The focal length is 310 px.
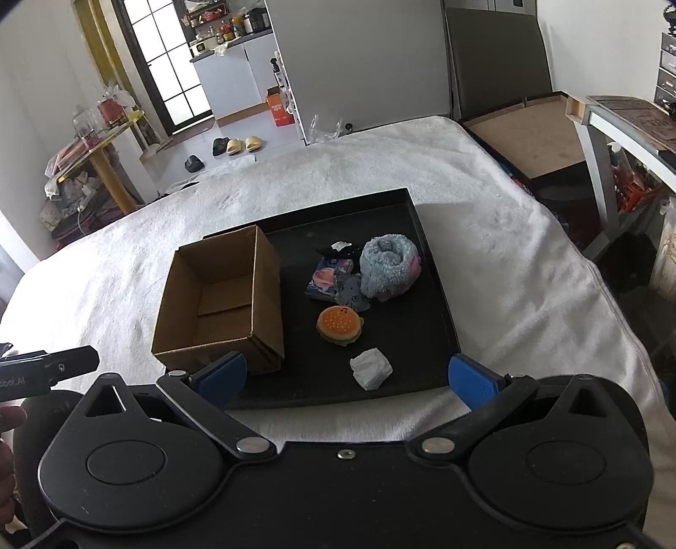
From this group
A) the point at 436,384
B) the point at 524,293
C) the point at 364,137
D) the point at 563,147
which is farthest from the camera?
the point at 364,137

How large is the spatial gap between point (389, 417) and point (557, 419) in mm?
293

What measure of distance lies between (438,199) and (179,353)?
474 millimetres

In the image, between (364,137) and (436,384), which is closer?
(436,384)

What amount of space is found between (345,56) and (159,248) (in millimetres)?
1293

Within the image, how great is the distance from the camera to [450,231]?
0.473 meters

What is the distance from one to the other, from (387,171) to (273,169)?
0.953 feet

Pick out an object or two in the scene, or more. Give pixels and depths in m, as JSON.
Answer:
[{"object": "small black-and-white scrap", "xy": [338, 249], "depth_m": 0.458}, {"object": "black tray", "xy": [440, 304], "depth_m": 0.388}, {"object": "printed pouch", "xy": [328, 279], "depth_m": 0.434}, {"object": "cardboard box", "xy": [220, 304], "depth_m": 0.456}, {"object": "plush burger", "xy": [340, 325], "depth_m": 0.377}, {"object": "white blanket", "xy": [507, 254], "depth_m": 0.412}]

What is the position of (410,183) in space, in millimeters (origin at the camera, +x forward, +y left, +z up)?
(584, -123, 182)

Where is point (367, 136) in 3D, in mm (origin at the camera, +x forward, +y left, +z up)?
(748, -51, 361)

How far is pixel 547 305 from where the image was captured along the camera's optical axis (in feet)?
1.159

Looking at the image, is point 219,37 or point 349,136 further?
point 219,37

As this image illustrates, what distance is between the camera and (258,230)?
1.392ft

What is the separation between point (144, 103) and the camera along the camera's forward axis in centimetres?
229.6

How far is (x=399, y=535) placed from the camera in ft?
0.114

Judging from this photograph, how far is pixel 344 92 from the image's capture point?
1433mm

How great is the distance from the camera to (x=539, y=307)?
1.167ft

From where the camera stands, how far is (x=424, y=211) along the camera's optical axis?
1.706 feet
